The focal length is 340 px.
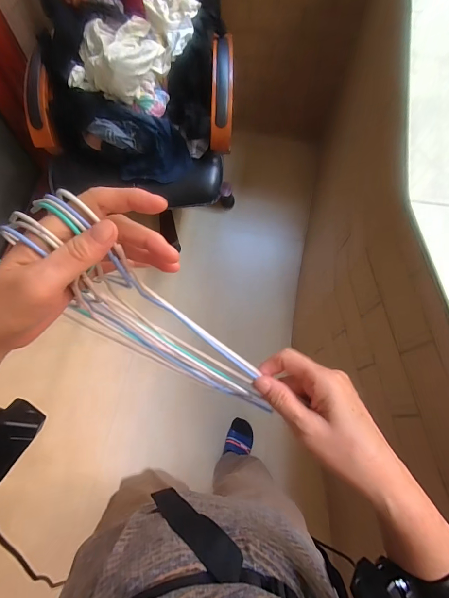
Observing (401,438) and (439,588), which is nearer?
(439,588)

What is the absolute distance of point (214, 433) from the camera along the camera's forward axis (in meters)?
1.267

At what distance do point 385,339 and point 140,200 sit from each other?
1.775ft

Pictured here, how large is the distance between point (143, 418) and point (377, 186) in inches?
43.79

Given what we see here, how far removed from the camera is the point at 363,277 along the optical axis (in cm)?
66.5

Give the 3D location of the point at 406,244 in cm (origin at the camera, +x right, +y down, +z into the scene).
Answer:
(27.5, -8.3, 50.8)

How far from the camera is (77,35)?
3.063 feet

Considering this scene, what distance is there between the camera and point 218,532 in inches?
13.07

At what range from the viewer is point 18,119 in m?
1.170

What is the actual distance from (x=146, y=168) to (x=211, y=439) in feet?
3.202

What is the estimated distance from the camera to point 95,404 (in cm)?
127.6

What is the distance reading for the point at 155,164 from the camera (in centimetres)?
103.8

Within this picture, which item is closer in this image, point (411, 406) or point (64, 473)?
point (411, 406)

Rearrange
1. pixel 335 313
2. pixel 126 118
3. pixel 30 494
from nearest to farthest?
pixel 335 313, pixel 126 118, pixel 30 494

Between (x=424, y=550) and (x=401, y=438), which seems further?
(x=401, y=438)

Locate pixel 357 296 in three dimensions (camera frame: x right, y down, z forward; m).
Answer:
(0.277, -0.005, 0.700)

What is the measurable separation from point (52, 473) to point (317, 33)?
5.811ft

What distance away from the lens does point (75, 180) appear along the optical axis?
42.74 inches

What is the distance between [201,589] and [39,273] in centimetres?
28.2

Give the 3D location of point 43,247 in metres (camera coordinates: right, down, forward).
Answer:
(-0.116, -0.033, 0.216)

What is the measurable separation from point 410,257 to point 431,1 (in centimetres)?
76.1

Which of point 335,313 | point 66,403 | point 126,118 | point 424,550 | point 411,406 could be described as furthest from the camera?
point 66,403

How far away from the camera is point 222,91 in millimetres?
965
